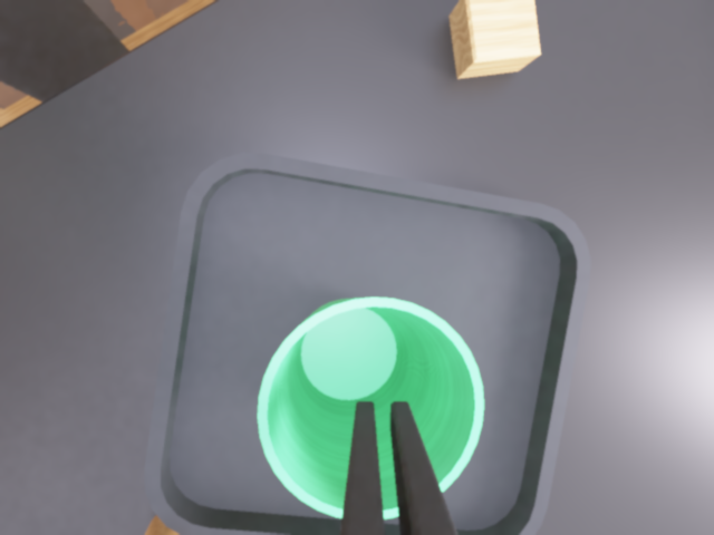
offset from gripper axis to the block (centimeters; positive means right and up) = [+5.3, +13.9]
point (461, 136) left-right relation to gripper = right
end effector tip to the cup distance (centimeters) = 7.1
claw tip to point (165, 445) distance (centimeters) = 11.6
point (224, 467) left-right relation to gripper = left
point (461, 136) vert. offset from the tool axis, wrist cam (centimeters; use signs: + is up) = +9.5
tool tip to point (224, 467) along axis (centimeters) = 5.5
